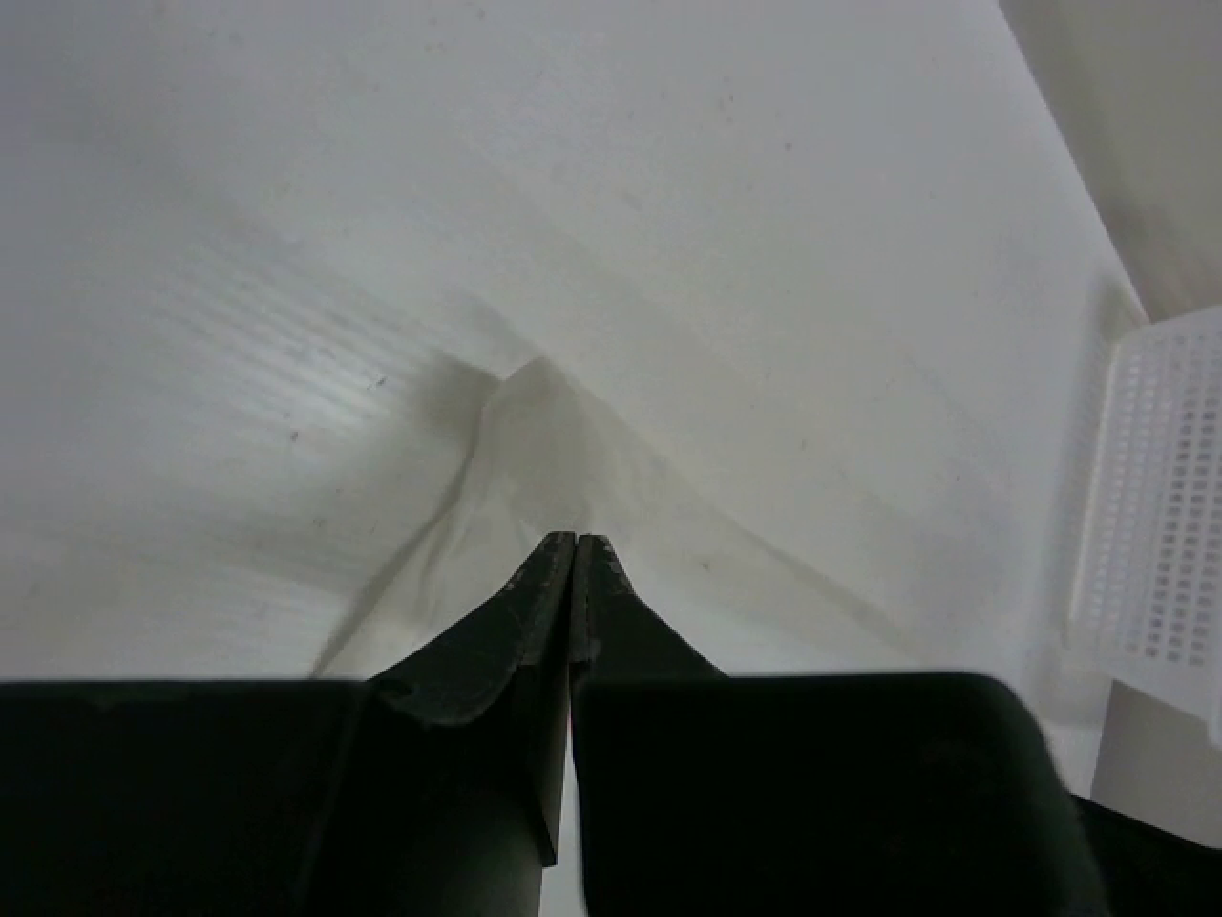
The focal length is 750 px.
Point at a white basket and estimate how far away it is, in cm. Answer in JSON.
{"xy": [1148, 602], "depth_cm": 54.7}
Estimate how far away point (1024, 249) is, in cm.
48.7
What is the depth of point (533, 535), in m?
0.25
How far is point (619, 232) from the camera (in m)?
0.26
